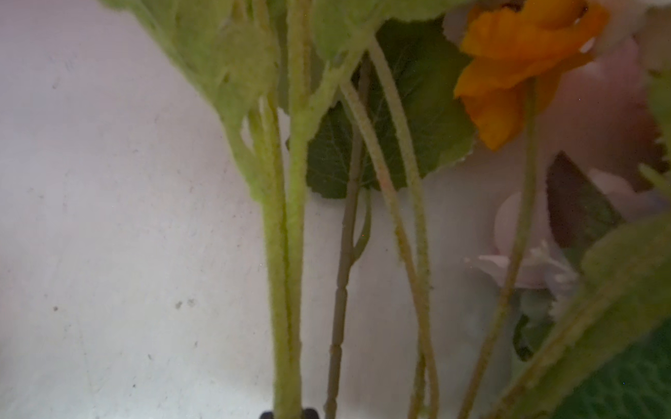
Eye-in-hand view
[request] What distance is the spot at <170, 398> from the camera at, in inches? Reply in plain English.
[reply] The camera is separated from the spot at <170, 398> by 4.9 inches.
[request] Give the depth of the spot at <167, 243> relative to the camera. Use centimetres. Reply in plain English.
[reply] The distance from the camera to the spot at <167, 243> is 13.5 centimetres.
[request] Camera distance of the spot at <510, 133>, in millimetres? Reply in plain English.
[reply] From where the picture was taken, the spot at <510, 133> is about 128 millimetres away.
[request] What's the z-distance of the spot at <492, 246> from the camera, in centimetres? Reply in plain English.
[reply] In camera coordinates, the spot at <492, 246> has a depth of 14.3 centimetres.
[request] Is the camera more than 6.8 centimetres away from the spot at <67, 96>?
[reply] yes
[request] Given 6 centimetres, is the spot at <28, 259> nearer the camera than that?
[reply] no
